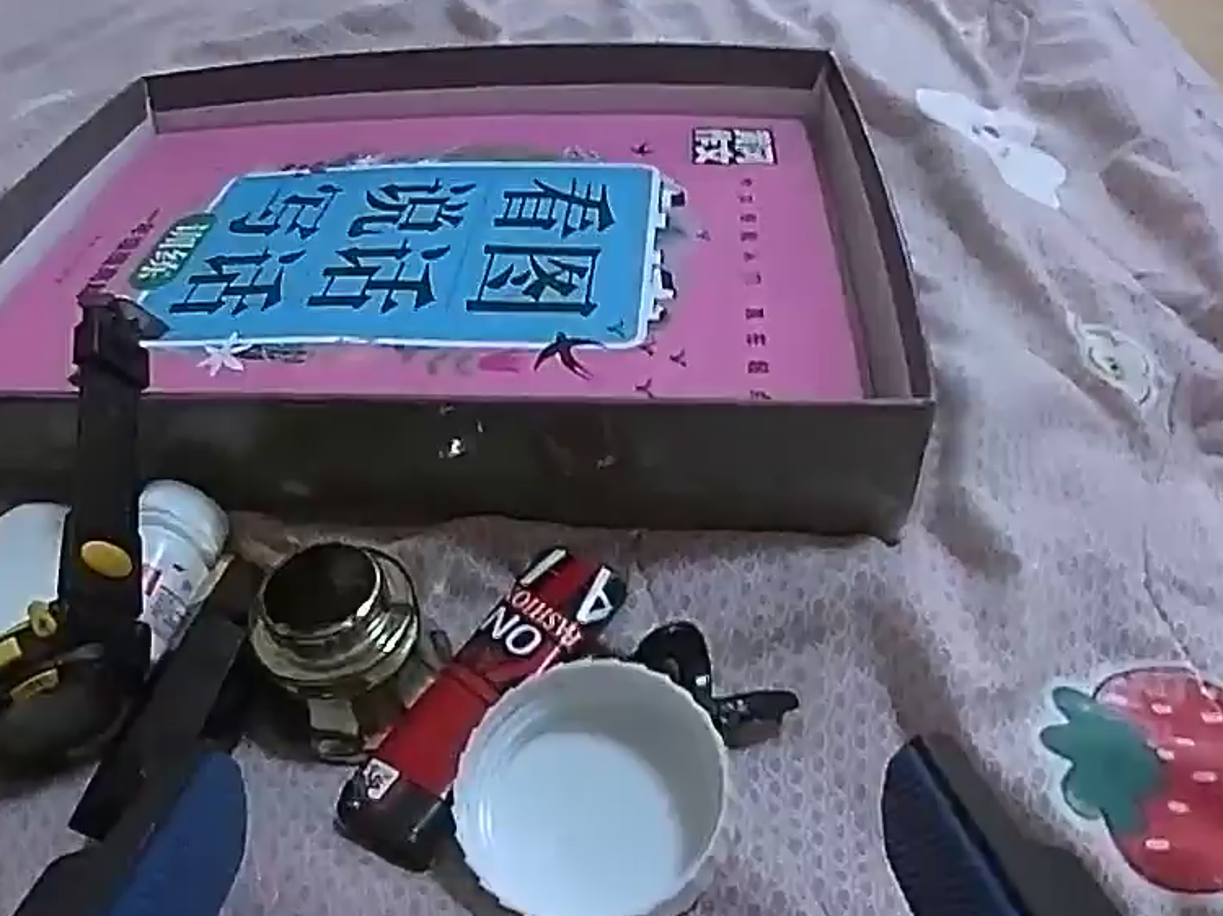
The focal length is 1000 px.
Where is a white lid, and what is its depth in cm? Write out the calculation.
Position in the image: (594, 773)
Opposite edges: (461, 763), (722, 828)
Size in pixels = sqrt((722 - 461)^2 + (828 - 763)^2) = 269 px
Actual size ≈ 5.0 cm
Distance = focal length * actual size / size in pixels = 1000 * 5.0 / 269 = 18.6 cm
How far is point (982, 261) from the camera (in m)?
0.310
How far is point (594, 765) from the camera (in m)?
0.184
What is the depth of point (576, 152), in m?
0.368
